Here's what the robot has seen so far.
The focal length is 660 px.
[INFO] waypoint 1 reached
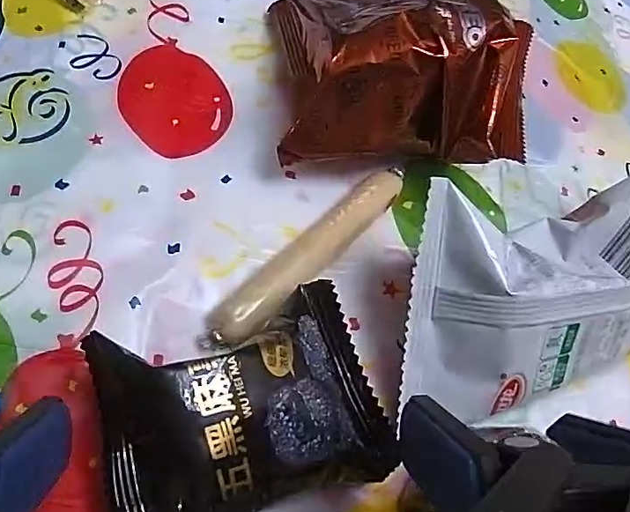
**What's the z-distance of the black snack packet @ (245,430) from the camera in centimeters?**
14.1 centimeters

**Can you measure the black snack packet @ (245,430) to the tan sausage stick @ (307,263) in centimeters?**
6.4 centimeters

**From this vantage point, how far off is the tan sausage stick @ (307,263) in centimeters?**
19.3 centimeters

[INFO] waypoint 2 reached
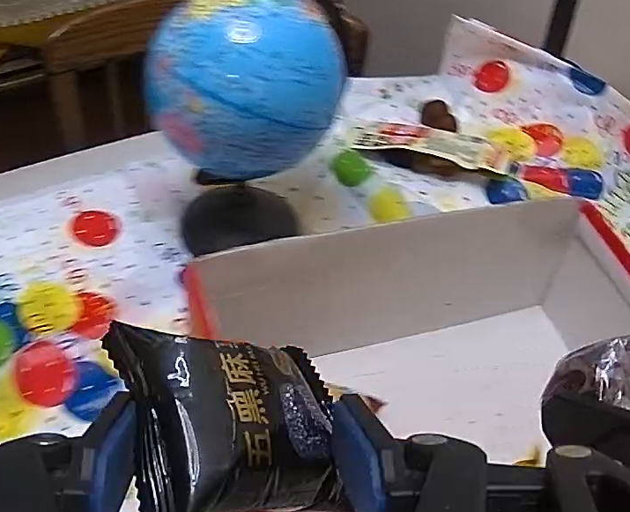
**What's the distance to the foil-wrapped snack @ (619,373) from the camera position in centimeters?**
17.5 centimeters

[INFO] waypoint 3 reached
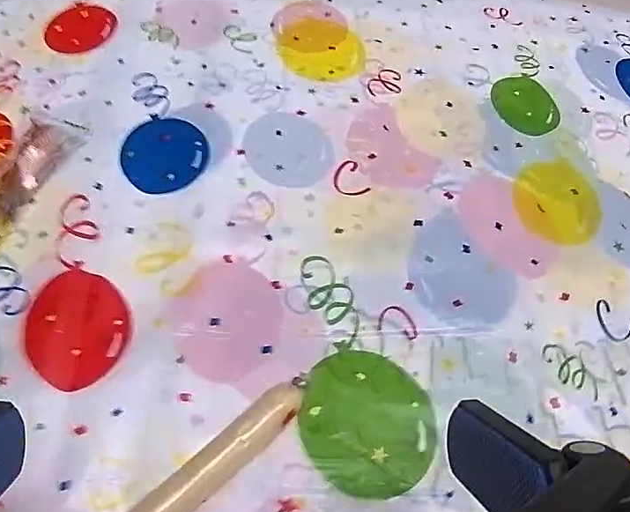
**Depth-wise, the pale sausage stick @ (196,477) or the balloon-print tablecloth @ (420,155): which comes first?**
The pale sausage stick

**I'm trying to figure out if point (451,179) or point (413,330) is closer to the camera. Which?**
Point (413,330)

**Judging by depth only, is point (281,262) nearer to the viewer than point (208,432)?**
No

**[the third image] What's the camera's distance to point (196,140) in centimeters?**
27.7 centimeters

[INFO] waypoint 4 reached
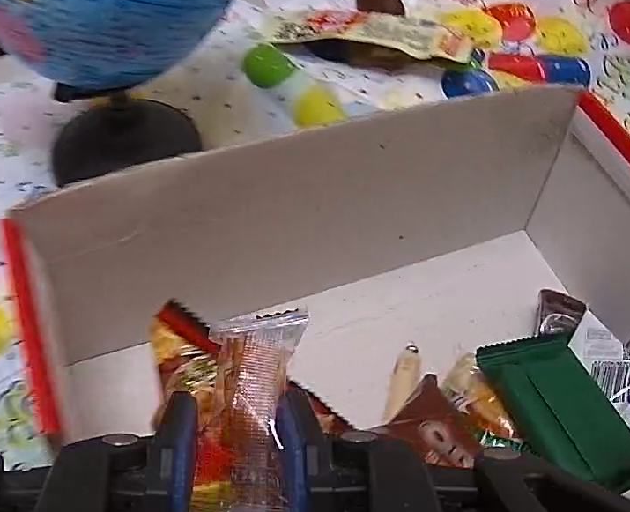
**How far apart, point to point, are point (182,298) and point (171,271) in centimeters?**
2.0 centimeters

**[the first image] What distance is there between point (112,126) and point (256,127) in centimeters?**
4.8 centimeters

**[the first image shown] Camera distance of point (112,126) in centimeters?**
20.0 centimeters

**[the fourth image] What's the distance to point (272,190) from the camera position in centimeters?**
27.9 centimeters

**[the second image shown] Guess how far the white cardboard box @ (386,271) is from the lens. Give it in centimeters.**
41.9 centimeters

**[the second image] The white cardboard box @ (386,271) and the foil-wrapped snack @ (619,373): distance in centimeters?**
24.9 centimeters

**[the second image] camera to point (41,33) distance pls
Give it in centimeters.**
181.3 centimeters

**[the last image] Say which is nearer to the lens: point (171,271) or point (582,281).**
Point (171,271)

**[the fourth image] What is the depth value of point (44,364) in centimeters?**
19.3 centimeters

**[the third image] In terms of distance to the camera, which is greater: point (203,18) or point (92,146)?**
Point (203,18)

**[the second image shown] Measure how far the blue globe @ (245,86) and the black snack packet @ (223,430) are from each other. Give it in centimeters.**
29.7 centimeters

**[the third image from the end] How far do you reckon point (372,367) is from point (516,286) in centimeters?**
12.7 centimeters

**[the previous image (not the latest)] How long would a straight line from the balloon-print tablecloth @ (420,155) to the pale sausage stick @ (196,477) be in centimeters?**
16.9 centimeters

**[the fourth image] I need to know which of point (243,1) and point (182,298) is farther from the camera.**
Point (243,1)

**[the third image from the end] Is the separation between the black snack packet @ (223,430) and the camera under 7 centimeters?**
No

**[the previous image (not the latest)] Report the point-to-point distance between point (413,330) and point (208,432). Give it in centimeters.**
8.1 centimeters

